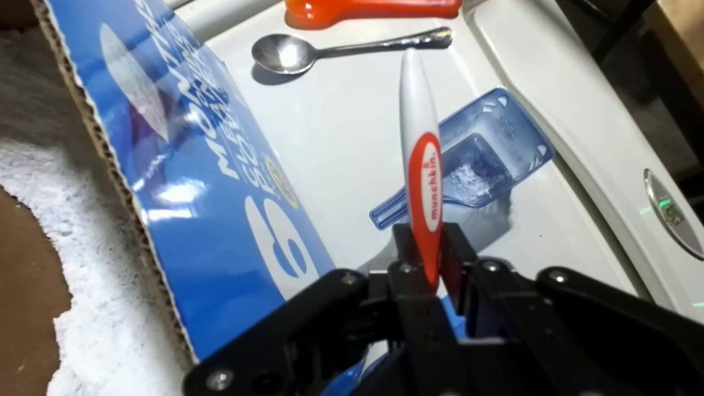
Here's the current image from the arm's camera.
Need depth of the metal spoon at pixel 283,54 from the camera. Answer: Around 37.0cm.
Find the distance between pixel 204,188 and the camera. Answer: I'd say 16.5cm.
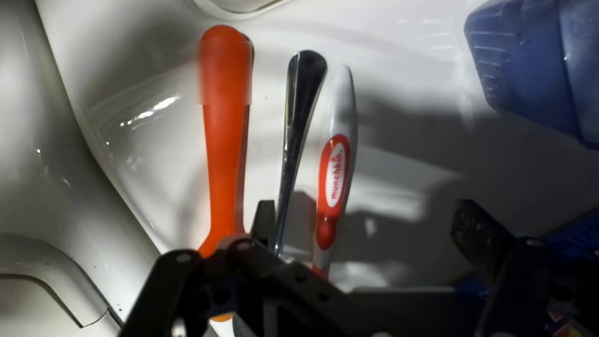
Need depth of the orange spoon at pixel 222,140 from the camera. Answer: Around 17.7cm.
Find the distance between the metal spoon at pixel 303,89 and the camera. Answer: I'd say 17.8cm.
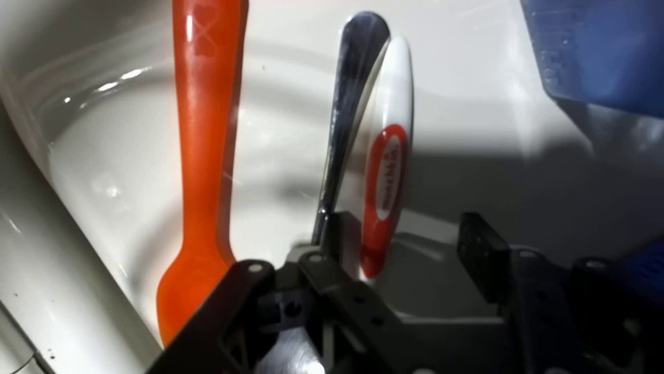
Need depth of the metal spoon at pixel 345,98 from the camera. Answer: Around 15.6cm.
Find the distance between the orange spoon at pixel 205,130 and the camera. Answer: I'd say 14.7cm.
